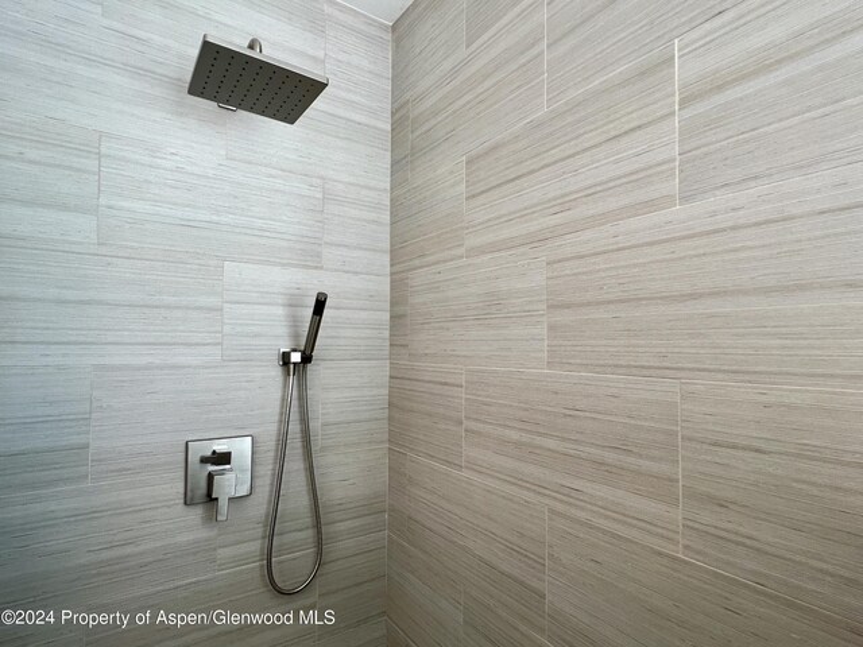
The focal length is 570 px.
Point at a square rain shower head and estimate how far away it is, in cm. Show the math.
Pixel: (252, 81)
Edges: (194, 65), (316, 97)
Apparent size = sqrt((316 - 194)^2 + (97 - 65)^2) = 126 px
Physical size: about 24.2 cm
Distance from the camera = focal length * physical size / apparent size = 570 * 24.2 / 126 = 109.5 cm
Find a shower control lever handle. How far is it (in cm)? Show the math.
Pixel: (221, 491)
Edges: (220, 520), (223, 469)
Apparent size = sqrt((223 - 220)^2 + (520 - 469)^2) = 51 px
Physical size: about 10.9 cm
Distance from the camera = focal length * physical size / apparent size = 570 * 10.9 / 51 = 121.8 cm
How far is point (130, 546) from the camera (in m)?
1.16
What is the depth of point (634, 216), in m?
0.91
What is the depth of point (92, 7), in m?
1.17
